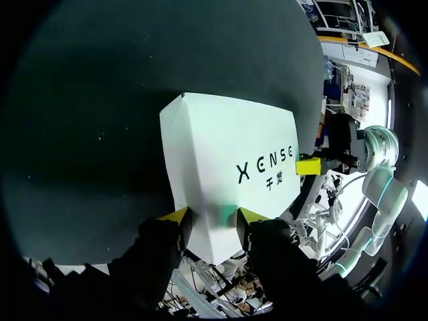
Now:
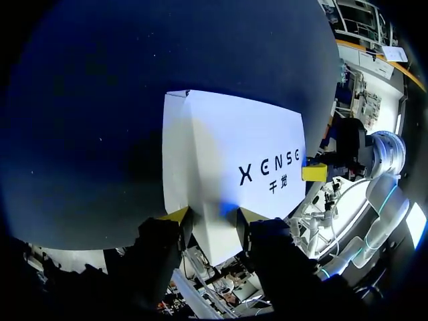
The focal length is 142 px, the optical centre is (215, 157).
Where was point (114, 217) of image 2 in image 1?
[117, 228]
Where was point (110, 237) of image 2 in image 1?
[113, 248]
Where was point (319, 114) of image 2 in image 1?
[309, 110]
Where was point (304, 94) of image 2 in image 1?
[293, 92]
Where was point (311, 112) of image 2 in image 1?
[301, 108]
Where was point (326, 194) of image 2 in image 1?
[328, 191]
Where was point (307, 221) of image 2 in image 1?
[312, 220]
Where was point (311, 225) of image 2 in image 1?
[318, 223]
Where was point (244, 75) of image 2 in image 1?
[234, 77]
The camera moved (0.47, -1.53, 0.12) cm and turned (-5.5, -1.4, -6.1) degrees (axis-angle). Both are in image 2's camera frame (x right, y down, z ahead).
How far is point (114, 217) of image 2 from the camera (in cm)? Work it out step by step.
In image 1: (117, 228)
Lens distortion: too large to triangulate
Estimated depth ≈ 13.2 cm
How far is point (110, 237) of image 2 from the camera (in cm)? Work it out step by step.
In image 1: (113, 248)
Lens distortion: too large to triangulate
Estimated depth ≈ 13.9 cm
